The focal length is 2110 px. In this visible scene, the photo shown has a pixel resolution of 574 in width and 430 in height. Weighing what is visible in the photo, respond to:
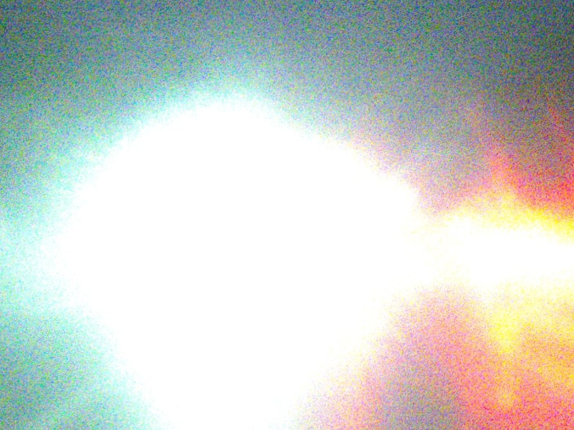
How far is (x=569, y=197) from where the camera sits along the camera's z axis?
34.8 metres

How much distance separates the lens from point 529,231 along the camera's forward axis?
3484cm

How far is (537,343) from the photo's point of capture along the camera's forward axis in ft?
114

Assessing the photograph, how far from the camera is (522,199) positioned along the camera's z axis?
34799 mm

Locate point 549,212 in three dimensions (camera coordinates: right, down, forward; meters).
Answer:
(4.33, -0.04, 34.79)

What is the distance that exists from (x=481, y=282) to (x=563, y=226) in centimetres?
164

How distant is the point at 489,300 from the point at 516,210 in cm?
155

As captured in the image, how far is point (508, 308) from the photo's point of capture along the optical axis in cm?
3481

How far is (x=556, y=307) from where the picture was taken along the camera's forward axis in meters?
34.8

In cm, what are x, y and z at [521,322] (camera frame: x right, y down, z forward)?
(389, 177, 3485)

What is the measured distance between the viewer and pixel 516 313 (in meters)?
34.9

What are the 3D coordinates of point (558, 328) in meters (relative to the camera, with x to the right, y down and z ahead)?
(4.50, 1.87, 34.85)

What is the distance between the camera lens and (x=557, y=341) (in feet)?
114

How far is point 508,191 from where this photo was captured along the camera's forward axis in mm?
34693
